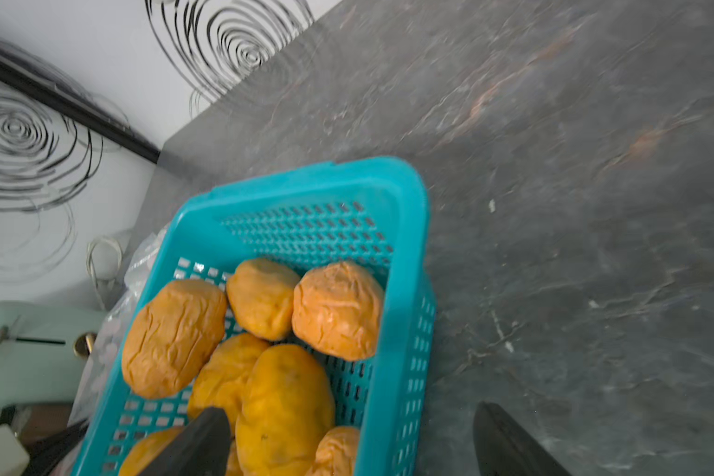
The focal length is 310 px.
the teal basket at (x=315, y=215) left/right of gripper = left
the teal basket at (x=315, y=215) distance along gripper axis = 13 cm
Fingers up or down in cam image for the teal basket at (x=315, y=215) = up
